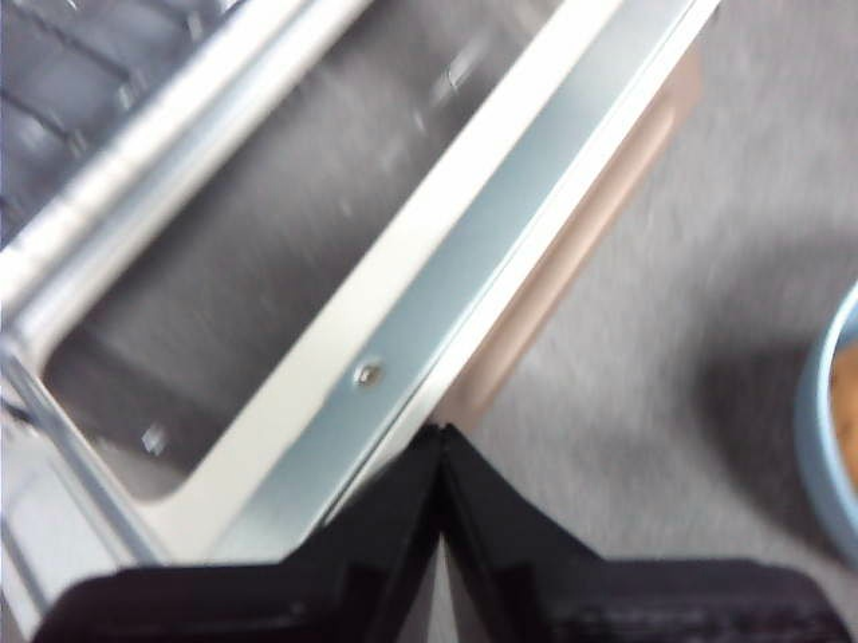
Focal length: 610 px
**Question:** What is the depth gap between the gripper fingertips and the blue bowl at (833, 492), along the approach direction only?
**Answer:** 5.1 centimeters

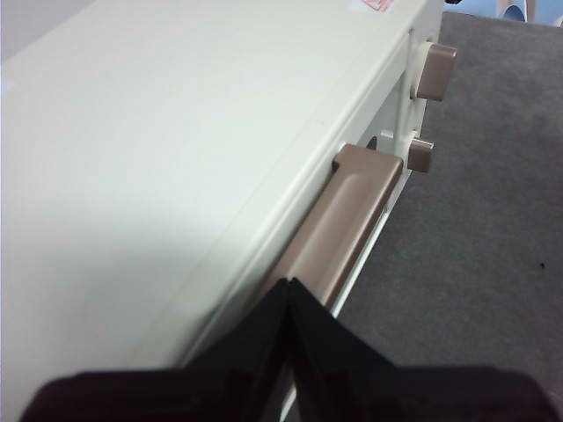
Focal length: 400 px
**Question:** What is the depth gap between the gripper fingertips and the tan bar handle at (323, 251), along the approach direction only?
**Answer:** 3.1 centimeters

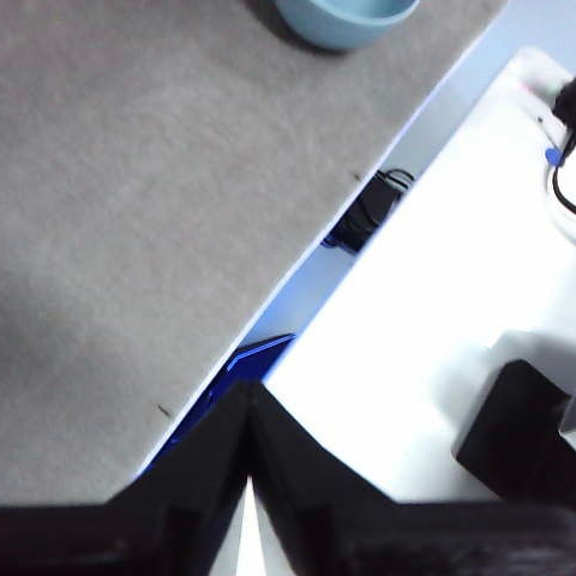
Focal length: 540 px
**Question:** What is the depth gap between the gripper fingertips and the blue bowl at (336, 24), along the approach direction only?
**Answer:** 31.8 centimeters

